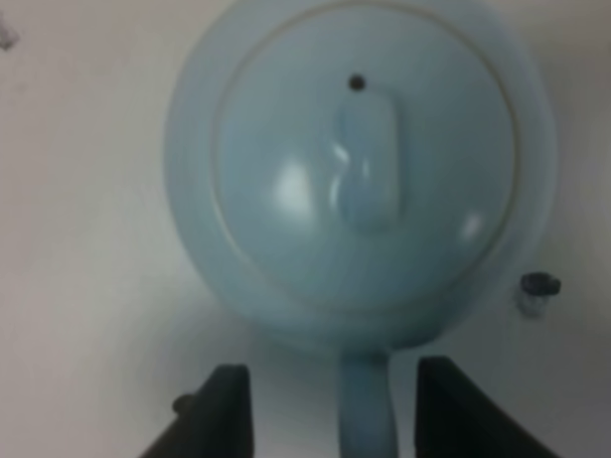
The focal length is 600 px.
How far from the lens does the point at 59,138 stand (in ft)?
0.538

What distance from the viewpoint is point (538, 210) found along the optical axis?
0.530 ft

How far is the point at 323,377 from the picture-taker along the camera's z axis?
0.555 feet

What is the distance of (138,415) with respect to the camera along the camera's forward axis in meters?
0.170

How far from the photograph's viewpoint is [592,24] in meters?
0.163

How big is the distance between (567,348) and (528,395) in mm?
17

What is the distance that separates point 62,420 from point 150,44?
10.6 centimetres

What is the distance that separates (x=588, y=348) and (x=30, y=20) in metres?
0.174

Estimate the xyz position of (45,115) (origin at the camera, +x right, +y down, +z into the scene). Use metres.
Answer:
(-0.069, -0.030, 0.163)

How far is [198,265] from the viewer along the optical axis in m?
0.160

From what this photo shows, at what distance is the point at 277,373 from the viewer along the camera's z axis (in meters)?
0.169

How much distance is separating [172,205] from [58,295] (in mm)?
42

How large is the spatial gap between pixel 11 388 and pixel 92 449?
0.028 meters

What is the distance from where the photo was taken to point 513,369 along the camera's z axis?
16.9 cm

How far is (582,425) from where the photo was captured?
17.1 cm

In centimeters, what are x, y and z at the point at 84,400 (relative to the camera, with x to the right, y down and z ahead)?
(-6.2, 4.8, 17.0)

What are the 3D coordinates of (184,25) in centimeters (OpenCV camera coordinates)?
(-3.2, -5.3, 16.1)

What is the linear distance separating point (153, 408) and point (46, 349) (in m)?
0.033
